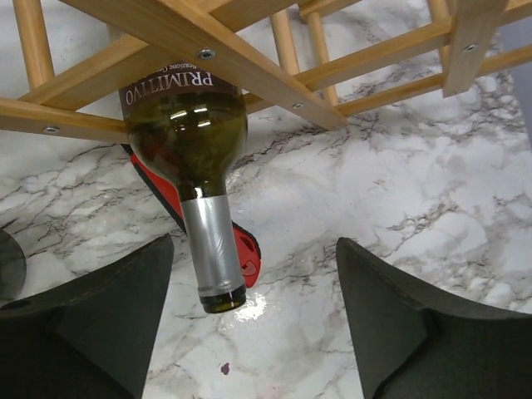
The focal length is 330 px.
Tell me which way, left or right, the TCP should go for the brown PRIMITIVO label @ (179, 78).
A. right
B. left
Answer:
B
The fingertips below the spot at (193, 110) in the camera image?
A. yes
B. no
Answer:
A
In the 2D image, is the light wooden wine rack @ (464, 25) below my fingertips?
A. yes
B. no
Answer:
B
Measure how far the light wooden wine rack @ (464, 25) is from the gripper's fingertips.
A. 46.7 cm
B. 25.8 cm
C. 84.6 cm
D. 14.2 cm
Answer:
D
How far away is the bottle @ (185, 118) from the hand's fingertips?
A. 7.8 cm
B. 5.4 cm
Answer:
A
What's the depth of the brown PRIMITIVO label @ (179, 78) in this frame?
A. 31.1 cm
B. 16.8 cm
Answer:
B
